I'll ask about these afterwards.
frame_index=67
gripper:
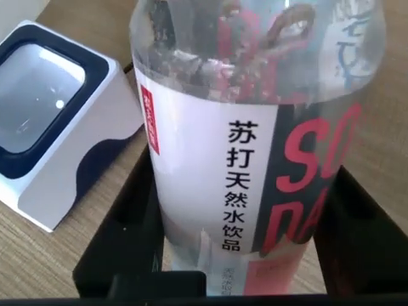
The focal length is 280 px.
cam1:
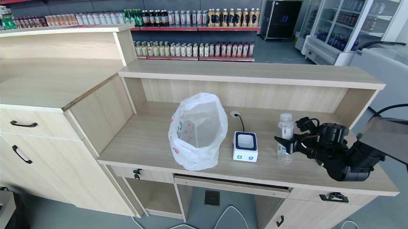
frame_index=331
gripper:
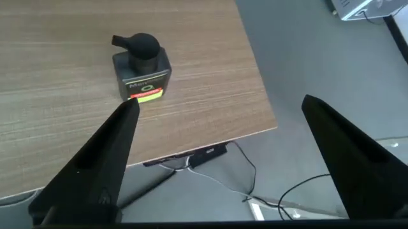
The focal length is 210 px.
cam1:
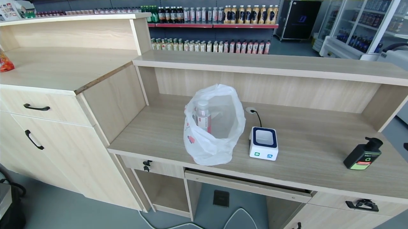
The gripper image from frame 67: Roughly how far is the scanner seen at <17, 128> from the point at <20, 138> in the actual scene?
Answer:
About 10 millimetres apart.
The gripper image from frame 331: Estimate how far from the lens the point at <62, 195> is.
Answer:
Roughly 64 millimetres from the viewpoint.
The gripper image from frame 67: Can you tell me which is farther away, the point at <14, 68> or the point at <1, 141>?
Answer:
Probably the point at <14, 68>.
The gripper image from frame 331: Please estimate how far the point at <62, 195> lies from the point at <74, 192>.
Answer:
About 3 millimetres apart.
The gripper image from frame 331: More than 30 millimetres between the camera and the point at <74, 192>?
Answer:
Yes.
